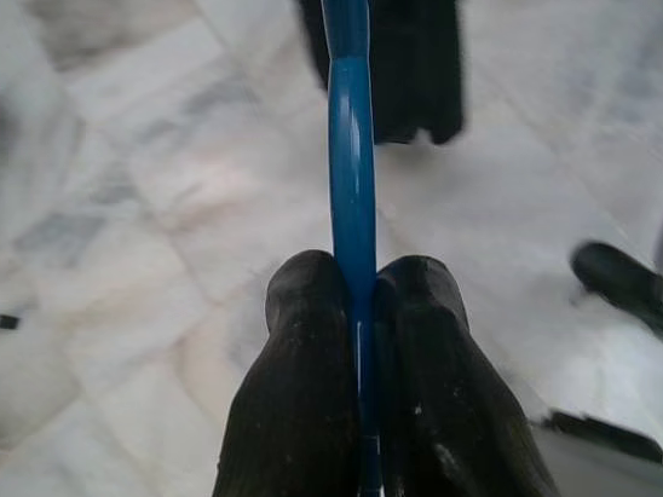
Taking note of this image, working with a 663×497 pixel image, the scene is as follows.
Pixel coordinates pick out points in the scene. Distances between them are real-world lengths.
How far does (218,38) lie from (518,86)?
0.530 metres

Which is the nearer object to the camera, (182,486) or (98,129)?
(182,486)

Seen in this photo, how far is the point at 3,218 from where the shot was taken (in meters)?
0.882

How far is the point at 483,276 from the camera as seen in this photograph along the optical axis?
72.6 centimetres

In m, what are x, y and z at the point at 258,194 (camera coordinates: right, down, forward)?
(-0.122, -0.090, 0.817)

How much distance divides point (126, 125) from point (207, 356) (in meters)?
0.449

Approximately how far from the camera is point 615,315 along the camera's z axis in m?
0.683

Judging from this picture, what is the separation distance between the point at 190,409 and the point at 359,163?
0.730 meters

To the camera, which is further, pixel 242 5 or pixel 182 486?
pixel 242 5

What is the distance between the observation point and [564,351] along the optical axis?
68.0 cm

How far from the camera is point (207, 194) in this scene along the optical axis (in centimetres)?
83.0

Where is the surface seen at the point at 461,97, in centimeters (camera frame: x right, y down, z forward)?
(13.8, -16.1, 53.0)

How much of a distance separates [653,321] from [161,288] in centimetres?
71.9

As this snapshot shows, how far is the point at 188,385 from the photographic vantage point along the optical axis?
751mm

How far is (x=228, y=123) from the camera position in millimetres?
856

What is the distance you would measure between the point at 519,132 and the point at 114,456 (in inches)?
31.97

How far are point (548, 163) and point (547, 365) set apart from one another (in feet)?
0.989

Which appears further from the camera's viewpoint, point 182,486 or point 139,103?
point 139,103

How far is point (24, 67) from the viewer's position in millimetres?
950

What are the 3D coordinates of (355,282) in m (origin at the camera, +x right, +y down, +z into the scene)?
(0.005, 0.007, 0.096)

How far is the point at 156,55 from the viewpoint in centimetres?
90.6
